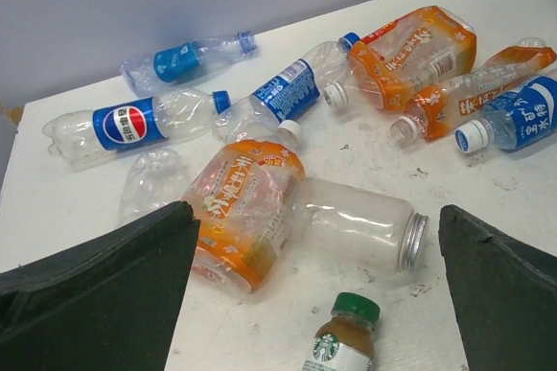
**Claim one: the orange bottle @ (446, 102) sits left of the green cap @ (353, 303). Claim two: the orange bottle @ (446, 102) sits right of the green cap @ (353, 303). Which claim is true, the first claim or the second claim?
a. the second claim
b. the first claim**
a

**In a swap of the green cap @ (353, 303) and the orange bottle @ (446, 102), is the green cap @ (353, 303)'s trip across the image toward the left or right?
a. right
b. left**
a

